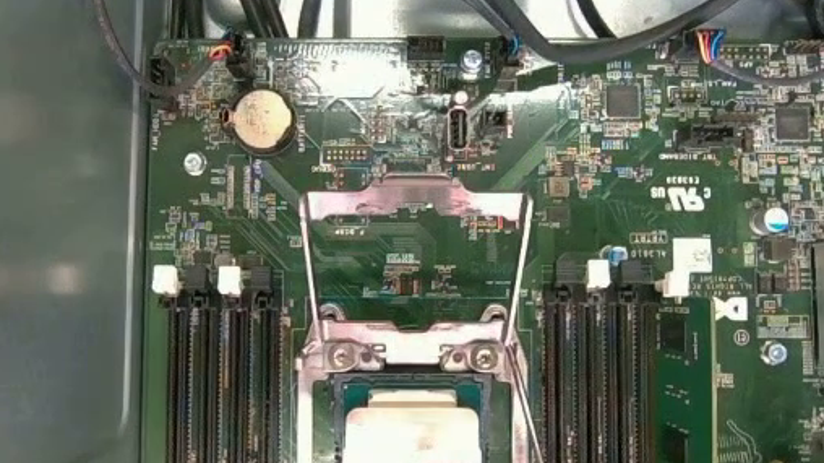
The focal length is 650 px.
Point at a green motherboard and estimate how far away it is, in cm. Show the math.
Location: (646, 205)
Endpoints: (147, 318), (823, 319)
Span in the image = √((823 - 147)² + (319 - 318)²) = 676 px
Actual span ≈ 22.7 cm
Distance = focal length · actual span / span in the image = 650 · 22.7 / 676 = 21.8 cm
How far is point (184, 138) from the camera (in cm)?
22.1
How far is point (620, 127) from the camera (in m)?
0.220
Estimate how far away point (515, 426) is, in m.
0.211
